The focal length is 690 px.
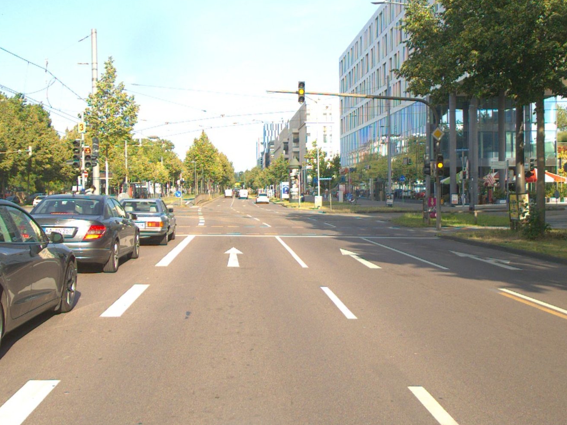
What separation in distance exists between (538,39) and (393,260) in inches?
384

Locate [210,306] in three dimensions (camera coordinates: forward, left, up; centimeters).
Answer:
(929, 97, -121)

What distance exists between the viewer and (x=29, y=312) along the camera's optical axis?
7.21 meters

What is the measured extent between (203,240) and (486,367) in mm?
16396

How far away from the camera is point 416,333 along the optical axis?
25.5 ft

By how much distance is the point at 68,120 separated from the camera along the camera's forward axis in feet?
90.0

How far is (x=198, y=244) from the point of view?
20258 mm

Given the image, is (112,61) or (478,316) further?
(112,61)

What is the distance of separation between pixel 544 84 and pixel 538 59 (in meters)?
1.45

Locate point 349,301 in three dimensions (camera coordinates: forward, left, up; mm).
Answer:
(10048, -950, -1218)

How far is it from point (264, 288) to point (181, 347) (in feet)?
14.0

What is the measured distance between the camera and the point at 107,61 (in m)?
31.1

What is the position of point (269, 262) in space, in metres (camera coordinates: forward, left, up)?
(15.47, 0.32, -1.07)

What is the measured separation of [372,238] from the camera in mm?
24387

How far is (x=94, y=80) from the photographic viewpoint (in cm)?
3310

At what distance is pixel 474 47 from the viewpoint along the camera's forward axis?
70.6ft

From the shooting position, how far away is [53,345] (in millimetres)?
6933

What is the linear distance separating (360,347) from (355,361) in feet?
2.09

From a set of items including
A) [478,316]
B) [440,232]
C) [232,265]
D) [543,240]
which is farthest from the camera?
[440,232]

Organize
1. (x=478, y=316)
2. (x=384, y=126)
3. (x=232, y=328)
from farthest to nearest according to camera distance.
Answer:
(x=384, y=126) → (x=478, y=316) → (x=232, y=328)

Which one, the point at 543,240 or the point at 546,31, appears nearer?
the point at 546,31

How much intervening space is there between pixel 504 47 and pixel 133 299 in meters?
15.3

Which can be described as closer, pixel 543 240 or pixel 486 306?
pixel 486 306
